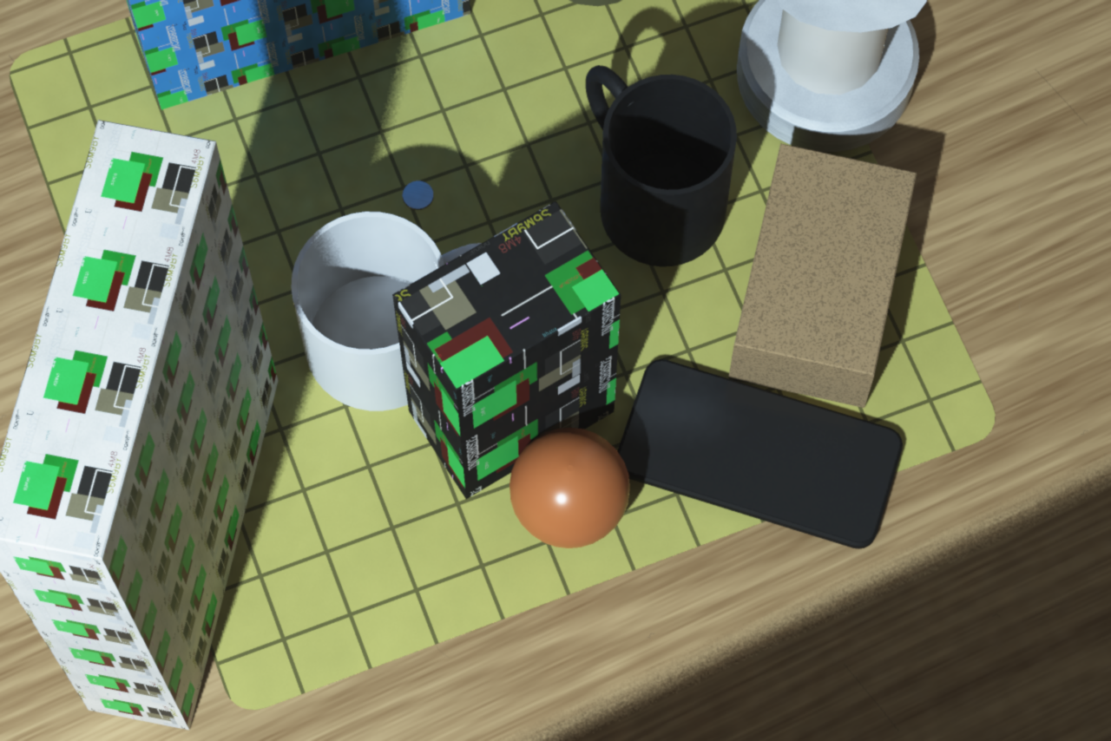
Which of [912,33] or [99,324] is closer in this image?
[99,324]

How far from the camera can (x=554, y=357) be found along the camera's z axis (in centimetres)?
143.3

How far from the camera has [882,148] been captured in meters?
1.634

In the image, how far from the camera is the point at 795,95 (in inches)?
63.27

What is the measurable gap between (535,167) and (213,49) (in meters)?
0.201

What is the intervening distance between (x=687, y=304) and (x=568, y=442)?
0.468 feet

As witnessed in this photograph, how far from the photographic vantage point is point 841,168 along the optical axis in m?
1.570

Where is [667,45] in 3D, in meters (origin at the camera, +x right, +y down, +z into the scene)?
(0.068, -0.196, 1.658)

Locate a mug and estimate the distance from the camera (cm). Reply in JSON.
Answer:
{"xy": [662, 154], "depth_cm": 162.8}

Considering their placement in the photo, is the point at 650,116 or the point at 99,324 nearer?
the point at 99,324

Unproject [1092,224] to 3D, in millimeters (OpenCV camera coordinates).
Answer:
(316, -86, 1616)

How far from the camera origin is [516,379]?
1429 millimetres

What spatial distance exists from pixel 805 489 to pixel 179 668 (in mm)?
365

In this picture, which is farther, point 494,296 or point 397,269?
point 397,269

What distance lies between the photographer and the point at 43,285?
160.1 cm

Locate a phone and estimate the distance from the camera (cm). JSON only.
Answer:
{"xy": [760, 453], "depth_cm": 155.5}

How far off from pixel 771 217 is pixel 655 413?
5.09 inches

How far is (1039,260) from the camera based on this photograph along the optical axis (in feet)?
5.275

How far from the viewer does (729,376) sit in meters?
1.576
